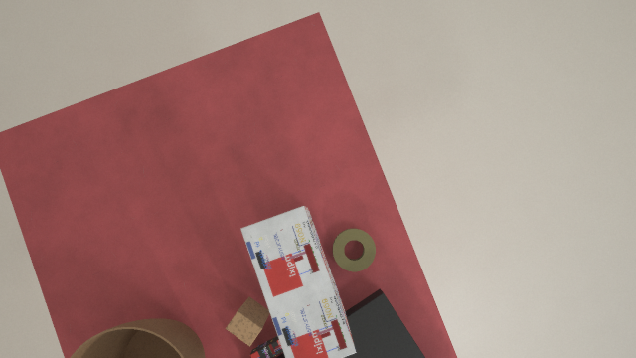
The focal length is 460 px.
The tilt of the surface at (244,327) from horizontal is 0°.
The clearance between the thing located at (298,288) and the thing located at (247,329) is 3.9 centimeters.
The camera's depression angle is 86°.
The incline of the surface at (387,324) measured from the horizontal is 0°.
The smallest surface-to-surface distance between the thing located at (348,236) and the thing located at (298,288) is 1.2 centimeters.
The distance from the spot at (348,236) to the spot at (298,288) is 24.0 centimeters.
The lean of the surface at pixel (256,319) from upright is 1°.
